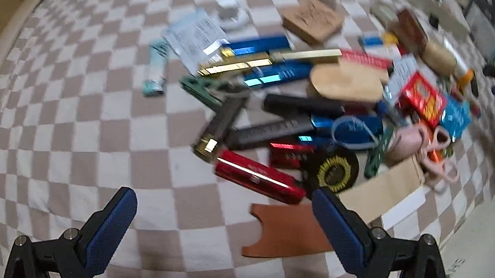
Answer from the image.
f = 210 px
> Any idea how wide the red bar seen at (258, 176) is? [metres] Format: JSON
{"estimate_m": 0.024}
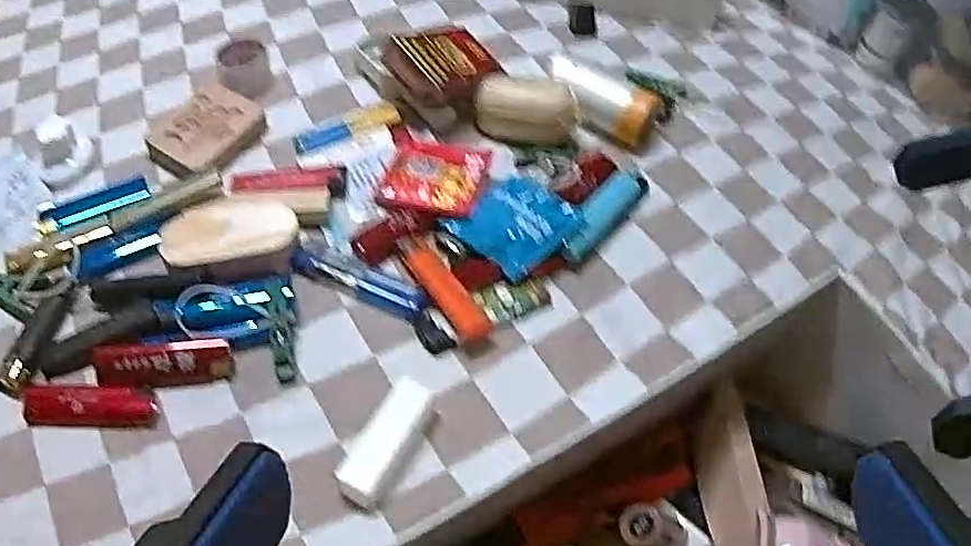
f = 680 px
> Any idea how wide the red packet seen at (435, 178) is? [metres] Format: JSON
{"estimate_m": 0.069}
